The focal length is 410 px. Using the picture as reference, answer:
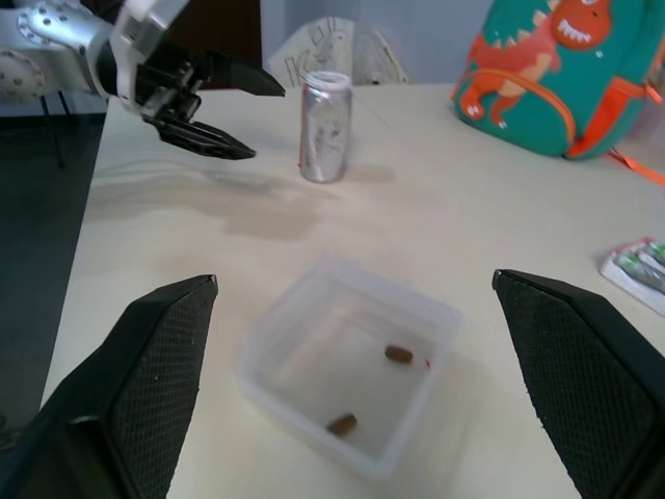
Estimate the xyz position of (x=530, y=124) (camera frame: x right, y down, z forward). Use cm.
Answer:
(28.3, -17.8, 58.4)

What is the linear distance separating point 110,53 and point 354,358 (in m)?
0.293

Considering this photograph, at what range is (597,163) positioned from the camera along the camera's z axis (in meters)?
0.582

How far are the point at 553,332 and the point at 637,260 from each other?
36.8cm

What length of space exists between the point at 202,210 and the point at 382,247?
0.597ft

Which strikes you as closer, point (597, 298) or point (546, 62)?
point (597, 298)

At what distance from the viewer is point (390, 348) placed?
0.953 ft

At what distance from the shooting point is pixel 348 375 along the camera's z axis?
273 millimetres

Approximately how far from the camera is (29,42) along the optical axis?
1.005 feet

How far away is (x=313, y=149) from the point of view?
458 millimetres

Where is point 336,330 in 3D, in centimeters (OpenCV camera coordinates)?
(0.5, 5.9, 30.4)

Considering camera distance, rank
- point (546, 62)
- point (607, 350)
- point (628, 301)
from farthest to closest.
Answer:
point (546, 62) > point (628, 301) > point (607, 350)

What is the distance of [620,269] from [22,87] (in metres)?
0.519

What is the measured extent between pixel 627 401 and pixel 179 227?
37.8 cm

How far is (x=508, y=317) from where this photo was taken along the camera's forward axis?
99 millimetres

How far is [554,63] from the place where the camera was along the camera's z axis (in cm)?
56.3

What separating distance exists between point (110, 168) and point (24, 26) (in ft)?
0.561

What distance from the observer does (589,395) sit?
0.067m

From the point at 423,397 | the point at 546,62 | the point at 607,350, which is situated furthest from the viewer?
the point at 546,62

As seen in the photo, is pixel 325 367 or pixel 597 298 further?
pixel 325 367

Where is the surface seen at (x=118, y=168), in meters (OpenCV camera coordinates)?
(-0.237, -0.091, 0.462)

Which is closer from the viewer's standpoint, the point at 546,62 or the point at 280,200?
the point at 280,200

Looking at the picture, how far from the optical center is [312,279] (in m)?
0.344
